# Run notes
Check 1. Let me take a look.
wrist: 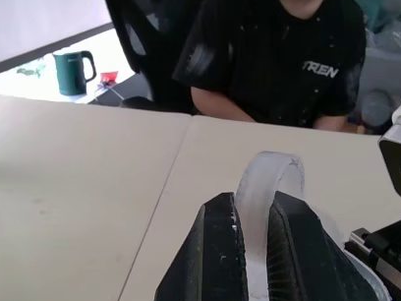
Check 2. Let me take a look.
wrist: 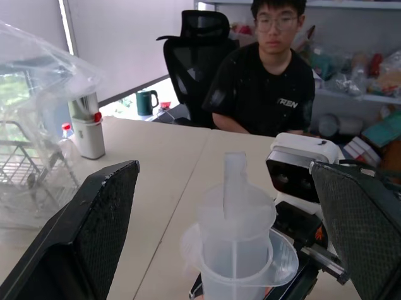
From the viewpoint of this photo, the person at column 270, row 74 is 102 centimeters away.
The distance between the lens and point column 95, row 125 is 57 centimeters.
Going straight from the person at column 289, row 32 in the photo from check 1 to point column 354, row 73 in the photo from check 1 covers 22 centimeters.
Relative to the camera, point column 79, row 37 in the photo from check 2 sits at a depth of 100 centimeters.
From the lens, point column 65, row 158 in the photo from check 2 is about 37 centimeters away.
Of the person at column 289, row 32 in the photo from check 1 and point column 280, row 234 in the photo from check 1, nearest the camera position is point column 280, row 234 in the photo from check 1.
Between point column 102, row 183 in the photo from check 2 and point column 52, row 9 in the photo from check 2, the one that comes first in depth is point column 102, row 183 in the photo from check 2.
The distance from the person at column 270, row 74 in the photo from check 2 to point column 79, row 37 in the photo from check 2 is 79 centimeters.
